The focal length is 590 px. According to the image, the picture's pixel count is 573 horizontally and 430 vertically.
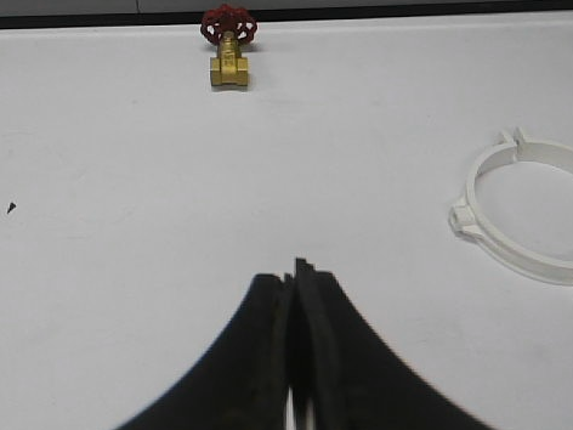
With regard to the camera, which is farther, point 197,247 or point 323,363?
point 197,247

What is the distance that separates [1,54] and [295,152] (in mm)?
293

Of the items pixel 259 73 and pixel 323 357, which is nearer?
pixel 323 357

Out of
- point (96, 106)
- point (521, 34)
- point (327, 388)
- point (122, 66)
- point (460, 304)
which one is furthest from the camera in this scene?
point (521, 34)

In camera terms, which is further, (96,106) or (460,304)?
(96,106)

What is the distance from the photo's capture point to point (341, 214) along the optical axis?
0.443 meters

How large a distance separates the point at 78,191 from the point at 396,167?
0.246m

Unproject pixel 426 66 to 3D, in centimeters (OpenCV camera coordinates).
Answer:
(13.4, -14.2, 55.9)

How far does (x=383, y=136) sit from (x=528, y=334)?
0.195 meters

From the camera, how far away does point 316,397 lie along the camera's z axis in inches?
3.27

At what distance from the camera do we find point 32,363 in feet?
1.187

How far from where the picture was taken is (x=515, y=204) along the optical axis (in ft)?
1.490

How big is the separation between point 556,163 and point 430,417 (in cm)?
45.9

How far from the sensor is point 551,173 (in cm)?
47.7

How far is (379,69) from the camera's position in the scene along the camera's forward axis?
55.3cm

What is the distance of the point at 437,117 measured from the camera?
0.514m

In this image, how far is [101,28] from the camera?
0.578 meters

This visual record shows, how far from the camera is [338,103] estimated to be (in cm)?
52.2

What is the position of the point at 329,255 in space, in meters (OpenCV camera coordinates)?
(0.030, 0.028, 0.418)

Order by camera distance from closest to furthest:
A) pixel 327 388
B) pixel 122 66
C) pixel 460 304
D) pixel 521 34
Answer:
1. pixel 327 388
2. pixel 460 304
3. pixel 122 66
4. pixel 521 34

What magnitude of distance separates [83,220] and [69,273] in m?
0.045

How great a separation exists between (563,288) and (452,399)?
0.118 metres

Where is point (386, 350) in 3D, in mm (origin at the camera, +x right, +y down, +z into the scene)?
(15, 20, 91)
